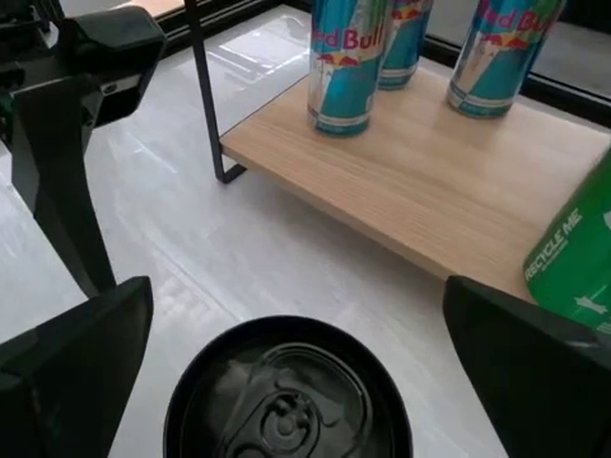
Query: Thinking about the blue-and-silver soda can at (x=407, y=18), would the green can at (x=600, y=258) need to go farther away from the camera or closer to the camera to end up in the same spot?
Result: farther
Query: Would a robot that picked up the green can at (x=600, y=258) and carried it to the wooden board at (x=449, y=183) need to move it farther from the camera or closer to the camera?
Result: farther
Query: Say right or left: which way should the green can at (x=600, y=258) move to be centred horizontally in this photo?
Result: left
